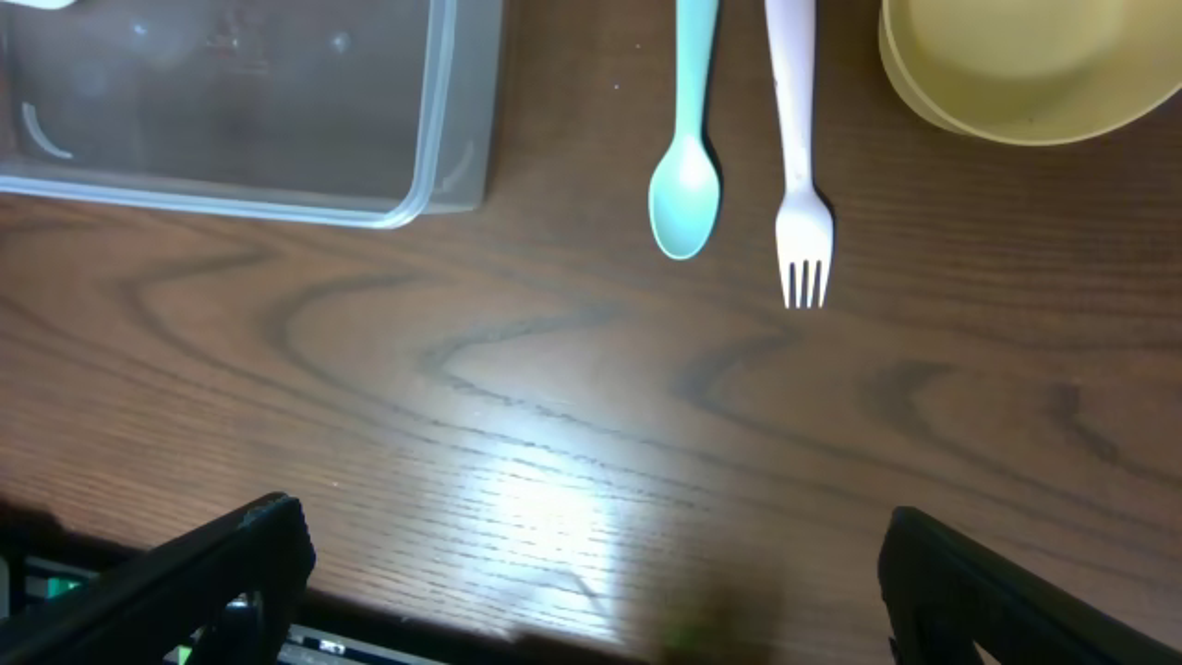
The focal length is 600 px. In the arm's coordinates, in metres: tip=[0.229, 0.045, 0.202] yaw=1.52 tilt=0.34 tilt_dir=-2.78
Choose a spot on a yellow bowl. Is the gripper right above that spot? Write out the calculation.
Yellow bowl: pixel (1024, 72)
Where the gripper would land: (648, 351)
Error right in the picture ≈ 0.163 m
Error up in the picture ≈ 0.130 m
Picture right, in the arm's axes = (cos(yaw), sin(yaw)) = (cos(1.52), sin(1.52)) = (0.051, 0.999)
Picture up, in the arm's axes = (-sin(yaw), cos(yaw)) = (-0.999, 0.051)
Move = error right × picture right + error up × picture up = 0.163 × (0.051, 0.999) + 0.130 × (-0.999, 0.051) = (-0.122, 0.169) m
Goal = tip + move = (0.229, 0.045) + (-0.122, 0.169) = (0.107, 0.214) m
Length of the move = √((-0.122)² + 0.169²) = 0.208 m
Lined up (within 0.02 m)? 0.208 ≥ 0.02, so no
